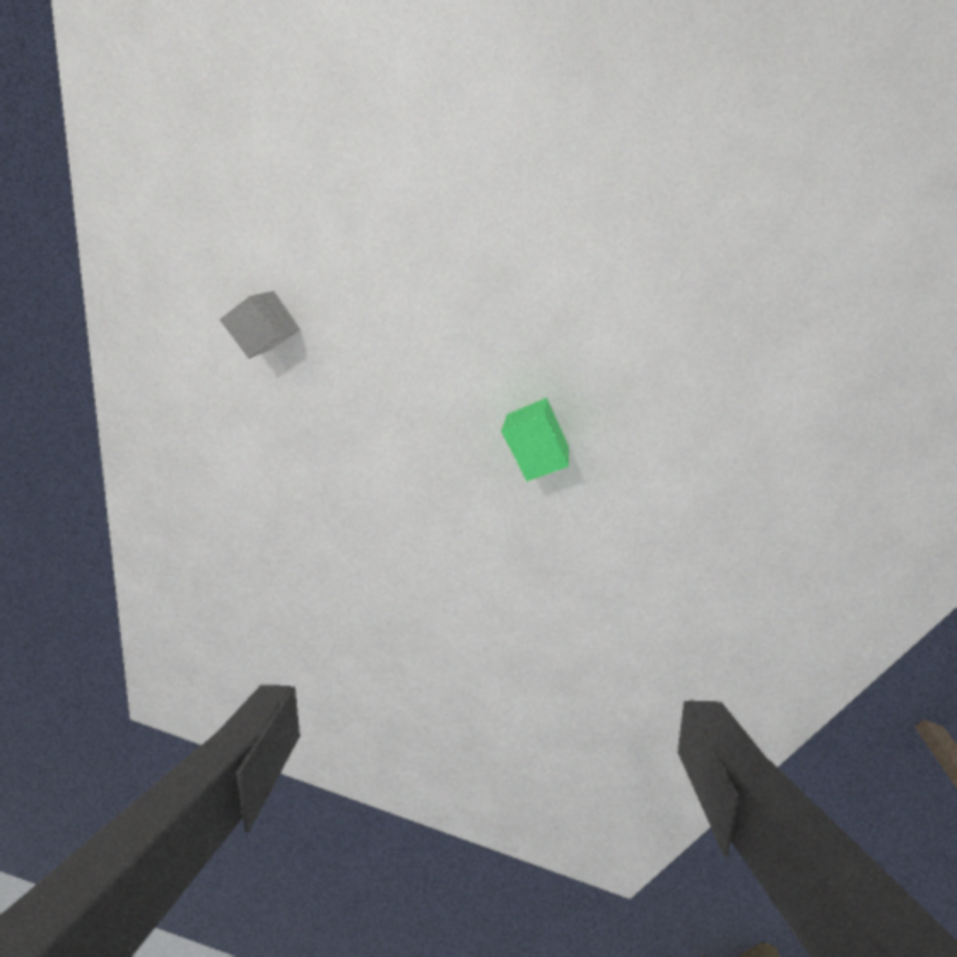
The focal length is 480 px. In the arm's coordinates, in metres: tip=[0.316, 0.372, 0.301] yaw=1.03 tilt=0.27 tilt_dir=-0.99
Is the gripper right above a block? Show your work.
Block: pixel (535, 440)
Where the gripper would land: (544, 377)
Error right in the picture ≈ -0.003 m
Error up in the picture ≈ -0.039 m
Picture right, in the arm's axes = (cos(yaw), sin(yaw)) = (cos(1.03), sin(1.03)) = (0.515, 0.857)
Picture up, in the arm's axes = (-sin(yaw), cos(yaw)) = (-0.857, 0.515)
Move = error right · picture right + error up · picture up = -0.003 · (0.515, 0.857) + (-0.039) · (-0.857, 0.515) = (0.032, -0.023) m
New position = tip + move = (0.316, 0.372) + (0.032, -0.023) = (0.348, 0.349) m
Length of the move = √(0.032² + (-0.023)²) = 0.039 m
Lined up (within 0.02 m)? 0.039 ≥ 0.02, so no
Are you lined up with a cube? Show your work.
Cube: pixel (260, 323)
Where the gripper would land: (544, 377)
Error right in the picture ≈ -0.225 m
Error up in the picture ≈ 0.045 m
Picture right, in the arm's axes = (cos(yaw), sin(yaw)) = (cos(1.03), sin(1.03)) = (0.515, 0.857)
Picture up, in the arm's axes = (-sin(yaw), cos(yaw)) = (-0.857, 0.515)
Move = error right · picture right + error up · picture up = -0.225 · (0.515, 0.857) + 0.045 · (-0.857, 0.515) = (-0.154, -0.170) m
New position = tip + move = (0.316, 0.372) + (-0.154, -0.170) = (0.162, 0.202) m
Length of the move = √((-0.154)² + (-0.170)²) = 0.229 m
Lined up (within 0.02 m)? 0.229 ≥ 0.02, so no
